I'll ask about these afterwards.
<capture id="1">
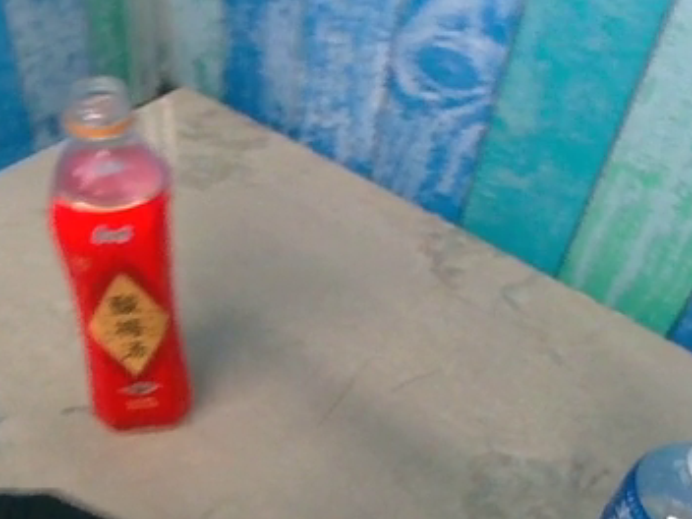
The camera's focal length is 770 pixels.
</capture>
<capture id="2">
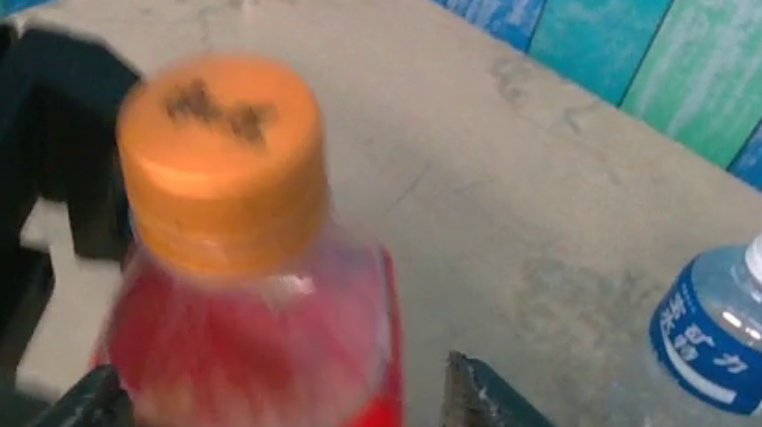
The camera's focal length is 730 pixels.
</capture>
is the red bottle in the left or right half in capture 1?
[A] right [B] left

B

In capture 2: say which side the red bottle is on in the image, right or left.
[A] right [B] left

B

